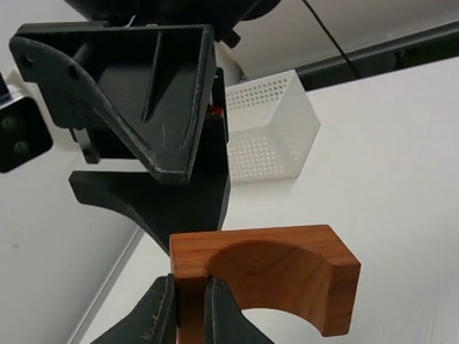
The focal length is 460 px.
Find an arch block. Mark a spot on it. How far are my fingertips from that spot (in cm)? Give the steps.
Where the fingertips would meet: at (192, 292), depth ≈ 14.9 cm
Arch block: at (268, 277), depth ≈ 16.3 cm
Ahead = object depth − fingertip depth = 16.3 − 14.9 = 1.4 cm
Right of the fingertips ≈ 2.6 cm
Down from the fingertips ≈ -0.4 cm
Straight-line distance = √(ahead² + right² + down²) = √(1.4² + 2.6² + (-0.4)²) = 3.0 cm
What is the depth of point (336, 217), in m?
0.563
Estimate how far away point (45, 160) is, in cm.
72.1
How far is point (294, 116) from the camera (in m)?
0.660
